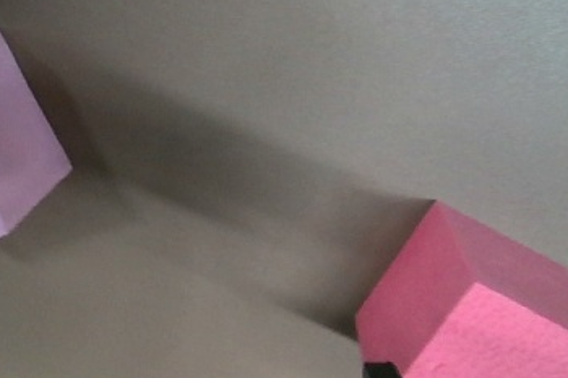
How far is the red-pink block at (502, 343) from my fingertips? ~3.8in
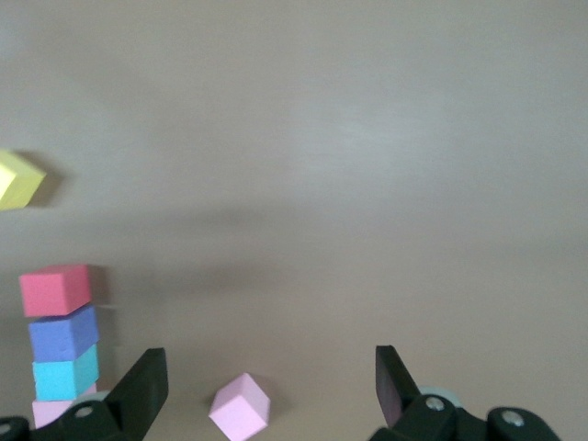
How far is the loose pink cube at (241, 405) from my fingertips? ~16.0in
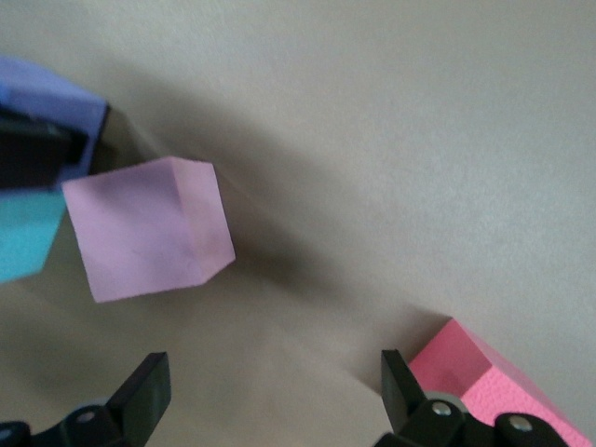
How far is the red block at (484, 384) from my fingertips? ~3.8in
